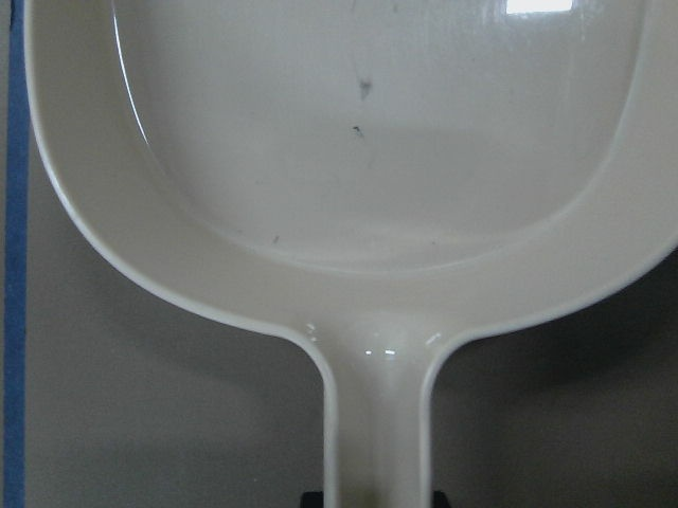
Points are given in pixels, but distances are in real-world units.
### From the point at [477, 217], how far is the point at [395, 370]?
Approximately 7.2 centimeters

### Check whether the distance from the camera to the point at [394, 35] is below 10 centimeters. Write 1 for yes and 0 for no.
0

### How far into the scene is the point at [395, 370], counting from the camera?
Approximately 14.7 centimeters

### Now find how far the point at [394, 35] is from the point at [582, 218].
Approximately 9.5 centimeters

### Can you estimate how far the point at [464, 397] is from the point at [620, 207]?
Approximately 9.2 centimeters

